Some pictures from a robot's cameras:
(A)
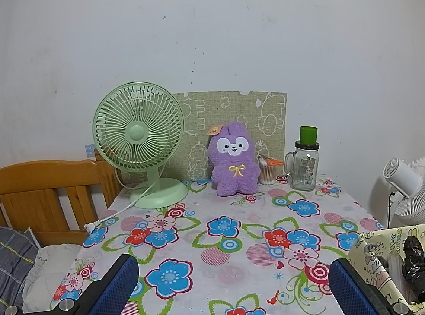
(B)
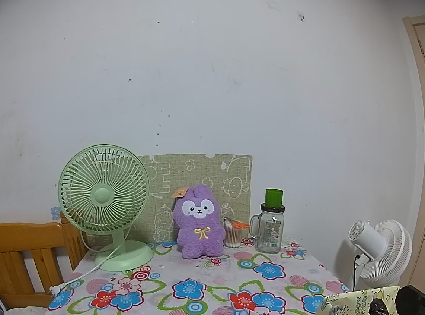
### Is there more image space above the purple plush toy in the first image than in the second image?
no

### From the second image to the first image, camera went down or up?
down

